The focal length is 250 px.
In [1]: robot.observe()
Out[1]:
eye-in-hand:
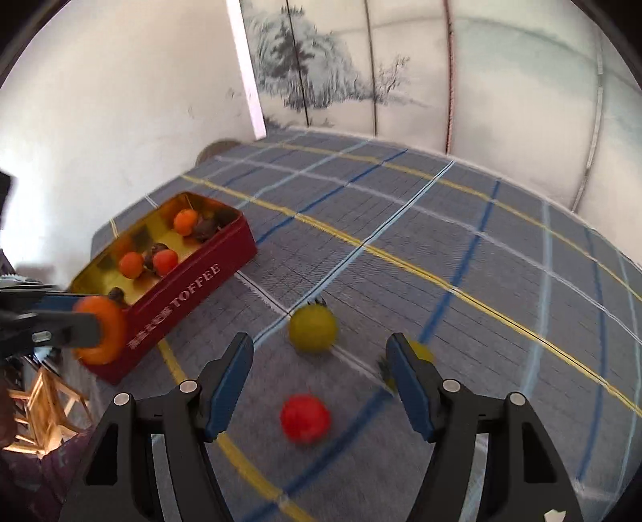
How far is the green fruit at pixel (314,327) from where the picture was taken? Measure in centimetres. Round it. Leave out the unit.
16
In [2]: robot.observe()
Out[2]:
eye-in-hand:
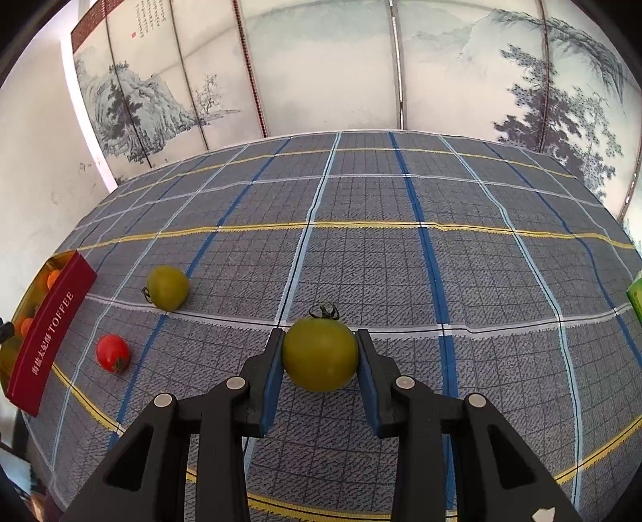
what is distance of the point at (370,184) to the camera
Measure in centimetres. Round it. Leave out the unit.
27
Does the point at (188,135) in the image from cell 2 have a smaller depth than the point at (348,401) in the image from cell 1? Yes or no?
no
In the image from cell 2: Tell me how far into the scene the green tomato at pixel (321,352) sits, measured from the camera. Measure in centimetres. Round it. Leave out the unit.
9
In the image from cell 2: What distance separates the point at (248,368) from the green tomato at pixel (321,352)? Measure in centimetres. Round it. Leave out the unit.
3
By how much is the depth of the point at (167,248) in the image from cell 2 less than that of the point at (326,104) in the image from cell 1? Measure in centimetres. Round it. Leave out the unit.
90
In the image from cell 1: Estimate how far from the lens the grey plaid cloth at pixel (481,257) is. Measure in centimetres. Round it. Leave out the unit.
23
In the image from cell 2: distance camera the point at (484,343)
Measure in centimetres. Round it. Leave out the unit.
12
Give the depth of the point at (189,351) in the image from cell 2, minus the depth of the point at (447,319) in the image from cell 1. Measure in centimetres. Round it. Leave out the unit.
-4
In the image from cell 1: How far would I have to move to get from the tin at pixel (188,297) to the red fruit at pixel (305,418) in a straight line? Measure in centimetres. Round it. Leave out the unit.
16
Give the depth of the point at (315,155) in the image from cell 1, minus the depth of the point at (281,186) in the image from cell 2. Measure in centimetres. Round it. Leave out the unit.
18
